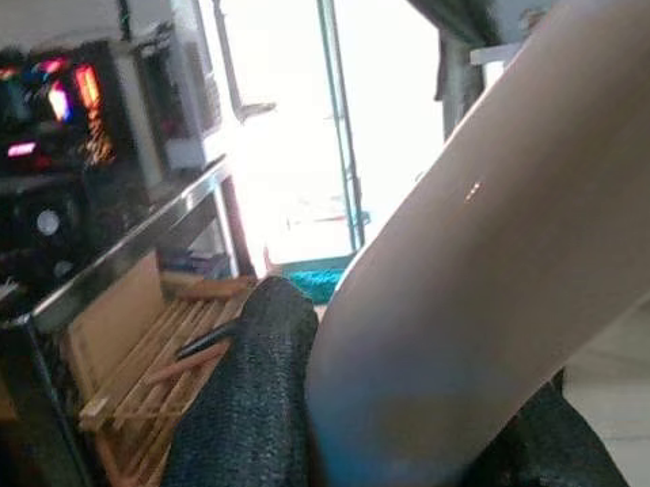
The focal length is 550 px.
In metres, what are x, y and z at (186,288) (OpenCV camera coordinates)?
(-0.349, 0.114, 1.392)

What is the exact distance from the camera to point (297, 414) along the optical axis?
0.204 ft

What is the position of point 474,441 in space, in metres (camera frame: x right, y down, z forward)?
(0.016, 0.022, 0.060)

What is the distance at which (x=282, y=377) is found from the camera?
6.6cm

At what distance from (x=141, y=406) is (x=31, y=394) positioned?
181 millimetres

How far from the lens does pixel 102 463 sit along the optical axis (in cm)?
100.4

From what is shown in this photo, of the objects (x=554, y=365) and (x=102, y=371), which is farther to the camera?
(x=102, y=371)

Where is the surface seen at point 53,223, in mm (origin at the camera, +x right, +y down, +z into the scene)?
(-575, -43, 1163)

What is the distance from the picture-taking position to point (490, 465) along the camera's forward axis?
61 millimetres

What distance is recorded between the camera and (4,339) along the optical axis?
2.854 ft

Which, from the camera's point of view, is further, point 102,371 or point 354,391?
point 102,371

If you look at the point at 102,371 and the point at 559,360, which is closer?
the point at 559,360

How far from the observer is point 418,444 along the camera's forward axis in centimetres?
6.0

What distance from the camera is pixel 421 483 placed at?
0.062 m

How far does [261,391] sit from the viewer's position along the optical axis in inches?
2.48

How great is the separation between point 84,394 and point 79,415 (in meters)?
0.049

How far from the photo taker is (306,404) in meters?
0.064

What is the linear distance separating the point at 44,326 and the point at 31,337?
0.030 metres

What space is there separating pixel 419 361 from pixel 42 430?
3.469 feet

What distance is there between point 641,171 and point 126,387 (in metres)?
1.098
